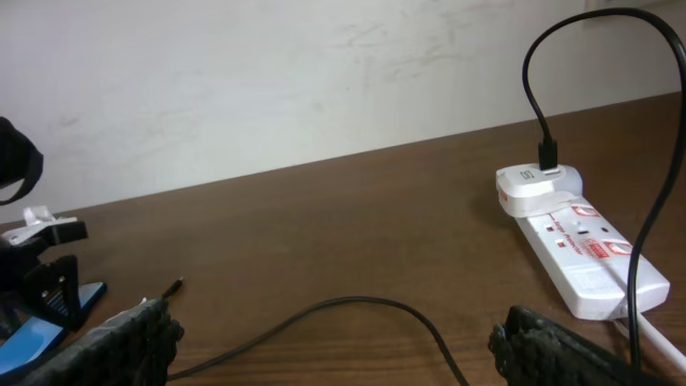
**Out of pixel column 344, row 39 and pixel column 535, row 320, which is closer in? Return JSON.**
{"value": "pixel column 535, row 320"}

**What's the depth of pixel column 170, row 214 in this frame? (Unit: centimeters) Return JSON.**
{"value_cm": 59.6}

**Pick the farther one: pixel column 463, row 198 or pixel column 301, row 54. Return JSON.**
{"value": "pixel column 301, row 54"}

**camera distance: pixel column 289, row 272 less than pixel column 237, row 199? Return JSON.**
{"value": true}

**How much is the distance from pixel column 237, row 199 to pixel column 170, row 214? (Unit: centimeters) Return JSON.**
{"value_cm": 12.2}

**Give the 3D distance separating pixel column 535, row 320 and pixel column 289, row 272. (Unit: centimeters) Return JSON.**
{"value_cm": 32.8}

